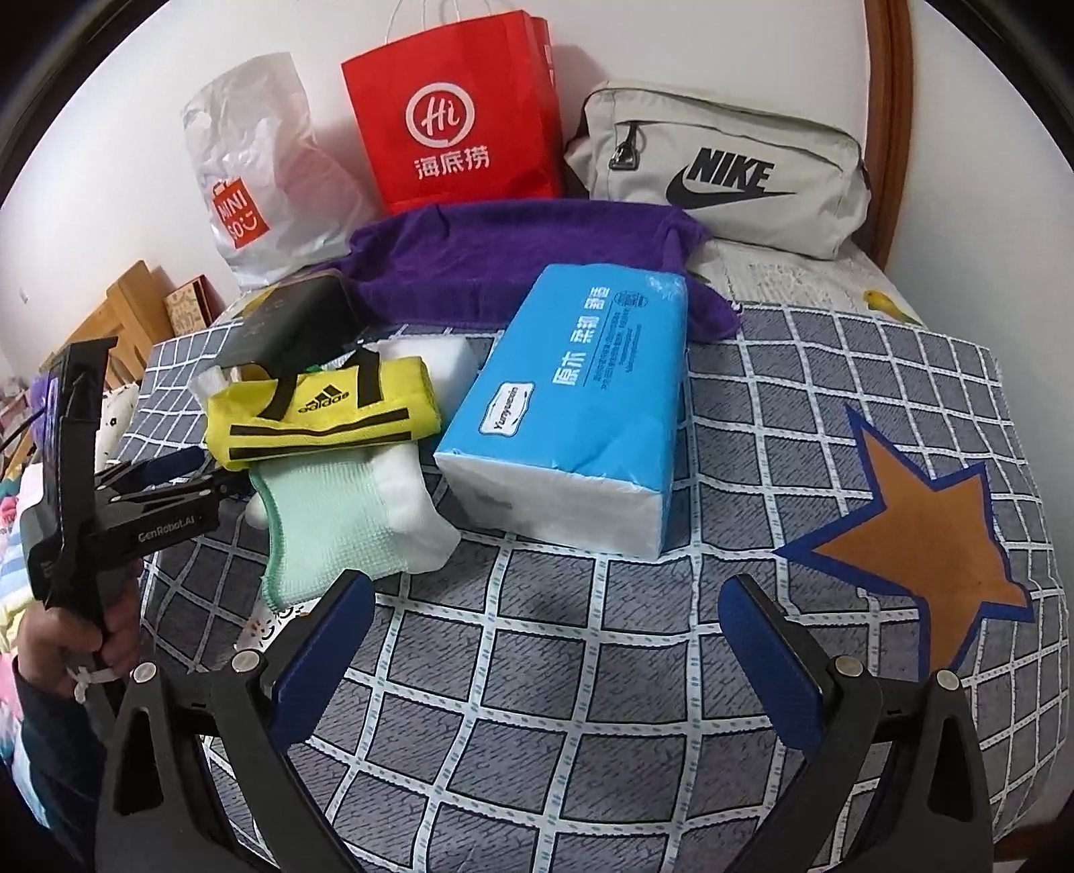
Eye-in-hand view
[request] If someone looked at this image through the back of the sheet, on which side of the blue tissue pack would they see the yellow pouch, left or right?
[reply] right
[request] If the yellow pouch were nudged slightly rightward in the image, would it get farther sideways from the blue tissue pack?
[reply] no
